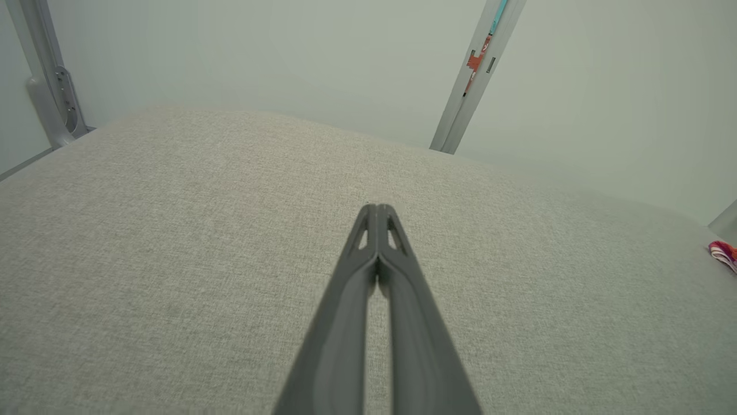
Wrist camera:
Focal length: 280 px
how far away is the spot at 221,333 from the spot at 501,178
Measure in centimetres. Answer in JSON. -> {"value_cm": 40.2}
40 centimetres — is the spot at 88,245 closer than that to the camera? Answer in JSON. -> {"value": true}
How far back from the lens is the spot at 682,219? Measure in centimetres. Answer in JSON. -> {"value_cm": 51.5}
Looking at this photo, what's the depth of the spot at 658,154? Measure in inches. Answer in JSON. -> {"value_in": 30.0}
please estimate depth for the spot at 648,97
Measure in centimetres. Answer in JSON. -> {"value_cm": 67.8}
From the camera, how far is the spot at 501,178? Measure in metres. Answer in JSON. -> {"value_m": 0.423}
